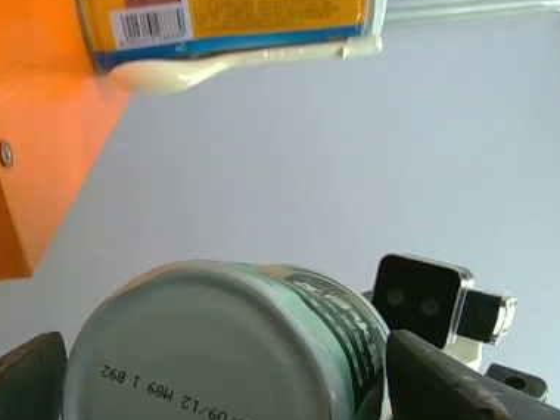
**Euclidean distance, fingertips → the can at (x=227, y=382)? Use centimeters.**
3.6 centimeters

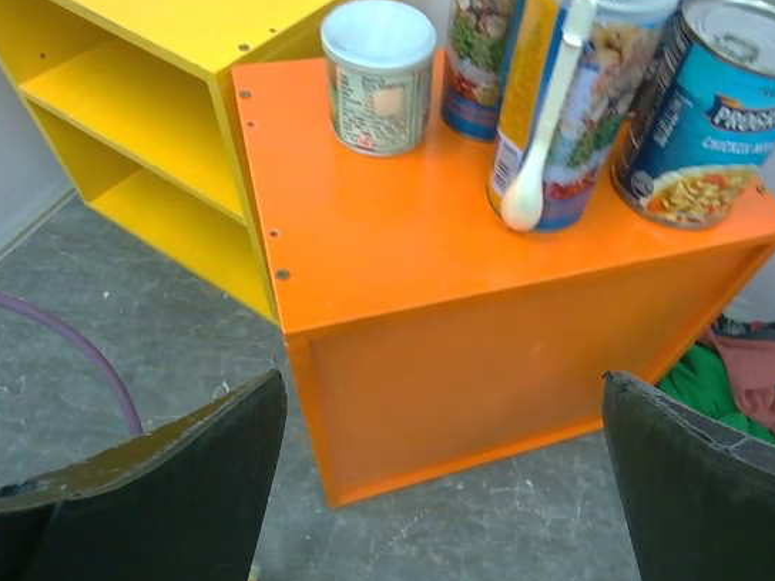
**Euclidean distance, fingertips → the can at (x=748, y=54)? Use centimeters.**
25.9 centimeters

